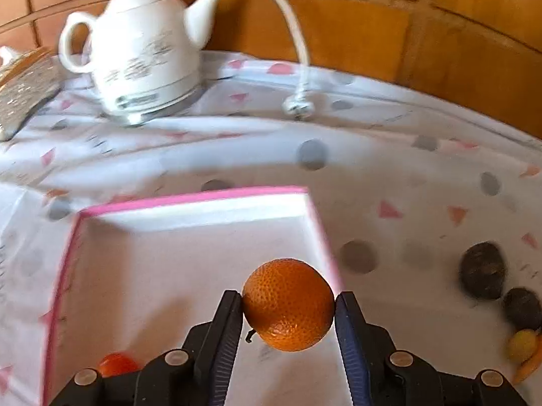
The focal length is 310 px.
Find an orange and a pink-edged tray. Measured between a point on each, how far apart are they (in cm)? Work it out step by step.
Orange: at (288, 302), depth ≈ 10.7 cm
Pink-edged tray: at (148, 270), depth ≈ 21.2 cm
Gap across the image ≈ 10.4 cm
Depth gap = 21.2 - 10.7 = 10.5 cm
Distance = √(gap across the image² + depth gap²) = √(10.4² + 10.5²) = 14.8 cm
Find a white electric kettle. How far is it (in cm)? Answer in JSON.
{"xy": [148, 41], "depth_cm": 28.6}
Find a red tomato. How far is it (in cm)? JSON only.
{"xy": [114, 363], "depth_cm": 14.3}
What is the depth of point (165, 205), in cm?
22.7
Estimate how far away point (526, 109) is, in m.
0.366
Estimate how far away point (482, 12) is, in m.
0.290
